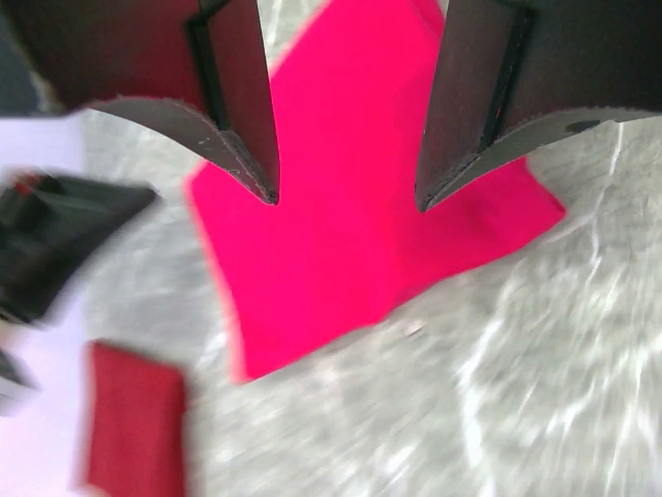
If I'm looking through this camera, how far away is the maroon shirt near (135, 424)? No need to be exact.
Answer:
~47 centimetres
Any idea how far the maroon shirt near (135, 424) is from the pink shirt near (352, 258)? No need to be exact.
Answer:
~37 centimetres
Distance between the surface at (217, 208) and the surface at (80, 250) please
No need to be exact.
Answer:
~11 centimetres
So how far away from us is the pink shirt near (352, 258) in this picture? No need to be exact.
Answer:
~27 centimetres
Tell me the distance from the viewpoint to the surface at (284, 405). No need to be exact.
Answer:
~34 centimetres
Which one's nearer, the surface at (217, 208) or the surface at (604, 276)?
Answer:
the surface at (604, 276)
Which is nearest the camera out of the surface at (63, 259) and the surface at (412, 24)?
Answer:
the surface at (412, 24)
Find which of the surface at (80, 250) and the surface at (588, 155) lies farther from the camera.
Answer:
the surface at (80, 250)
